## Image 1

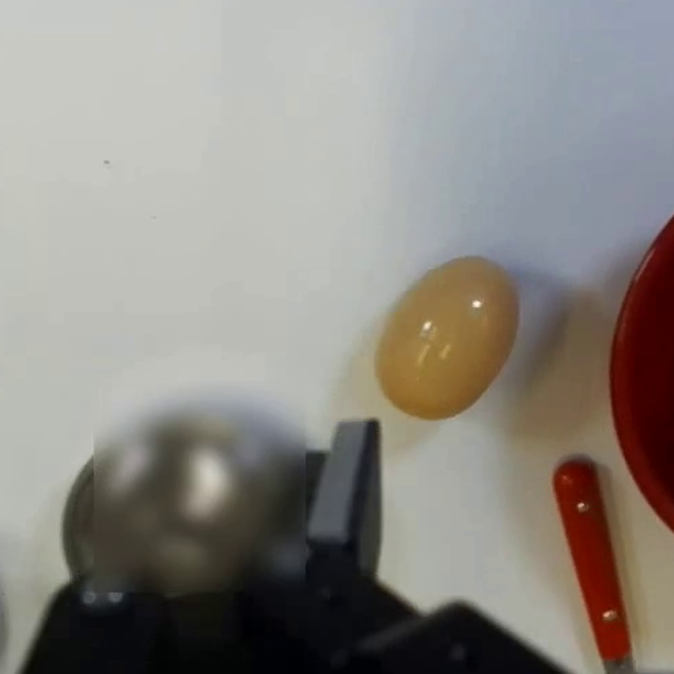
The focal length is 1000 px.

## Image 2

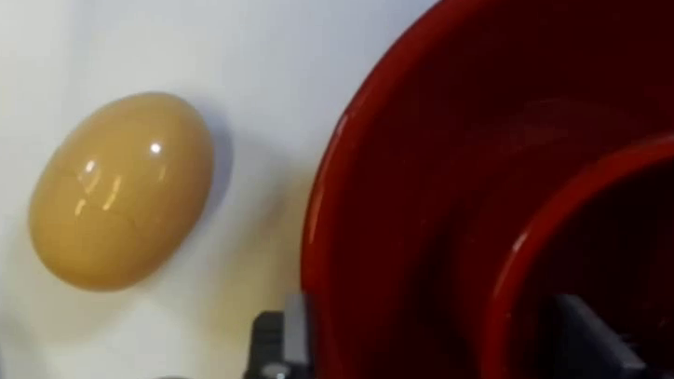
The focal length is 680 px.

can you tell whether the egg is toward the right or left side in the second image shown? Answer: Left
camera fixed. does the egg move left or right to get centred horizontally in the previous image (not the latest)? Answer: Left
